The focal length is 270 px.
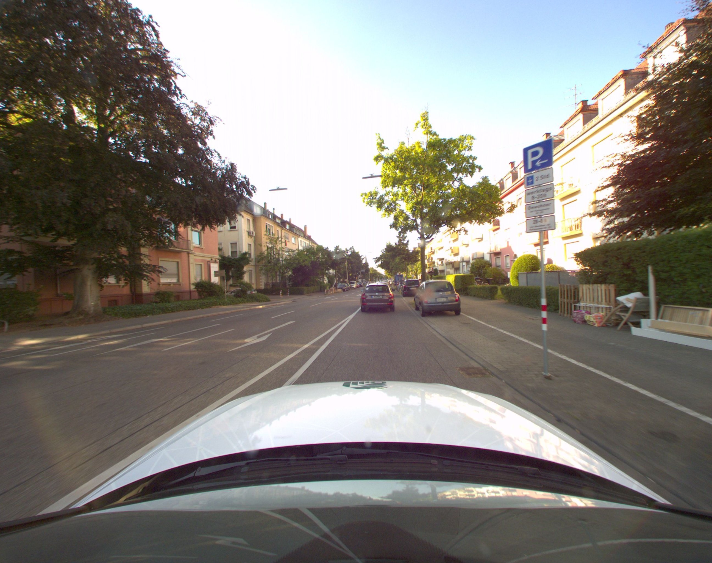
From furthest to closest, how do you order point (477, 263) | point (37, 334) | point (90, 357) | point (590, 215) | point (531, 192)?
point (477, 263)
point (37, 334)
point (590, 215)
point (90, 357)
point (531, 192)

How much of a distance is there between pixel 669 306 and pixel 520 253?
2349 cm

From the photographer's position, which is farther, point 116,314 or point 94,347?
point 116,314

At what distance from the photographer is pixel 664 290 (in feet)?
20.4

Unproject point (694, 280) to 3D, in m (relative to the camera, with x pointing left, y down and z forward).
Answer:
(-6.89, 0.01, 5.50)

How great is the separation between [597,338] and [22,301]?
71.9ft

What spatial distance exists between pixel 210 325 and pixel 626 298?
1376 cm

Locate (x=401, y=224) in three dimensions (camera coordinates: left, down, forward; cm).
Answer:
(-326, -433, 2123)

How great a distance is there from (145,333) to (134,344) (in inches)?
125

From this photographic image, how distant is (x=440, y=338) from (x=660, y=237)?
17.9ft

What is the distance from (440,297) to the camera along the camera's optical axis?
1102 centimetres

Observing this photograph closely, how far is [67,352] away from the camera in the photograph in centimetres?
739

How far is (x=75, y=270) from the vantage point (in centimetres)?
1380

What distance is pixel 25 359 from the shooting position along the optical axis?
22.5 ft

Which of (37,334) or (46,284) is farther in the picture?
(46,284)

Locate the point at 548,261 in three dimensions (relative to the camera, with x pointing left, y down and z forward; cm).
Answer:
(-1600, -158, 2270)

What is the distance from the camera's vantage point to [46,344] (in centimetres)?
949

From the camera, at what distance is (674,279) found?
5920 mm

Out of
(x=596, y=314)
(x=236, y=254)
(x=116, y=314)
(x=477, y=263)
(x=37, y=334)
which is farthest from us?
(x=236, y=254)

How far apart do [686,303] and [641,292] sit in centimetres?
103

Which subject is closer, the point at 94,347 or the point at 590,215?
the point at 94,347

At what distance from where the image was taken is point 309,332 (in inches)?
326

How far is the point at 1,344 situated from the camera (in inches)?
382
